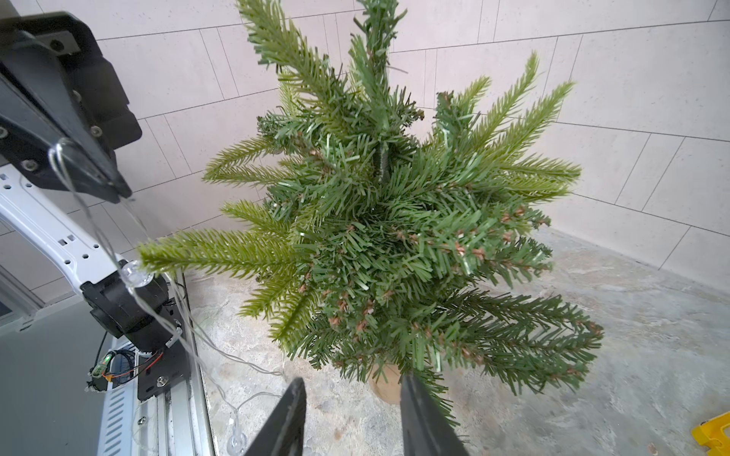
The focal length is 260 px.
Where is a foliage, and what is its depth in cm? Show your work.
Location: (391, 219)
Edge pixels: (340, 371), (448, 92)
Apparent size = √((448 − 340)² + (371 − 92)²) = 299 px
Physical size ≈ 18.8 cm
Depth = focal length × physical size / apparent size = 260 × 18.8 / 299 = 16.3 cm
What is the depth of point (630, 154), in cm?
43.8
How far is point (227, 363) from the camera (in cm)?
41.9
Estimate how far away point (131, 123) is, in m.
0.190
